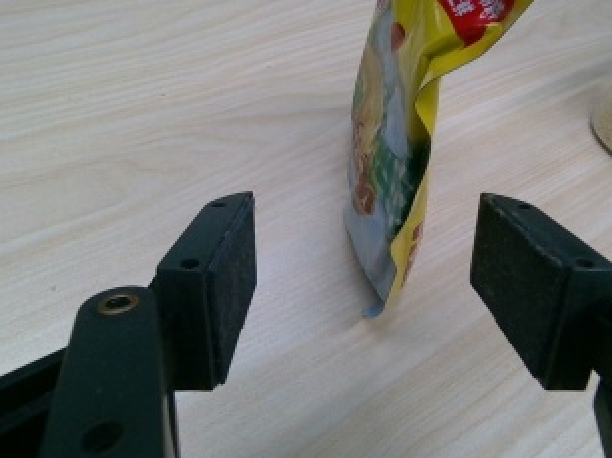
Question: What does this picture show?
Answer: It shows a black gripper with its jaws open on either side of a colourful plastic packet on a light wood-grain surface.

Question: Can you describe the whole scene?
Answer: A colourful plastic packet, mostly yellow with a red patch near the top, stands on a pale wood-grain surface. Two black gripper fingers reach in from the left and right, with the packet between them but not touched. Part of a pale, rounded object is just visible at the right edge.

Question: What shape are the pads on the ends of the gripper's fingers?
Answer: They are blocky and roughly rectangular.

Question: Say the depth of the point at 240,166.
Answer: 210 millimeters or so.

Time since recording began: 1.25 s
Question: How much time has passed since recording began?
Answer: 1.25 s

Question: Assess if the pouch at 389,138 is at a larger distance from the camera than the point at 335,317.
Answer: No.

